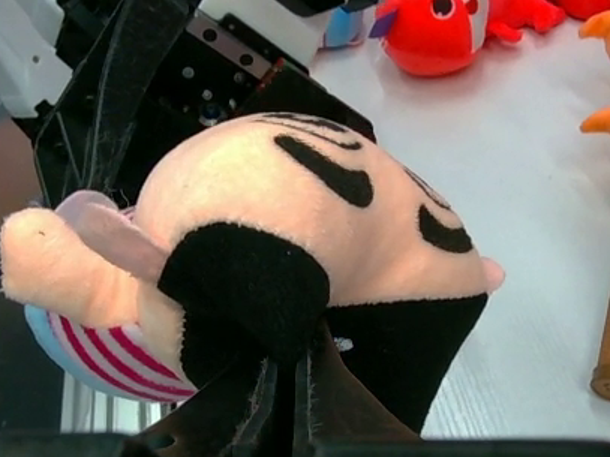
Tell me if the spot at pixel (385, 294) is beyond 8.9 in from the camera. no
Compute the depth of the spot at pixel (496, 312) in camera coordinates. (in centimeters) 46.8 cm
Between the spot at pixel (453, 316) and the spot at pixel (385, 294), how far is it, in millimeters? 22 mm
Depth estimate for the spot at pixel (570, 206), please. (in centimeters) 51.6 cm
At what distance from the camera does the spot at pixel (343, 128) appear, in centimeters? 15.3 cm
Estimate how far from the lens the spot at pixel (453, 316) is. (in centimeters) 14.8 cm
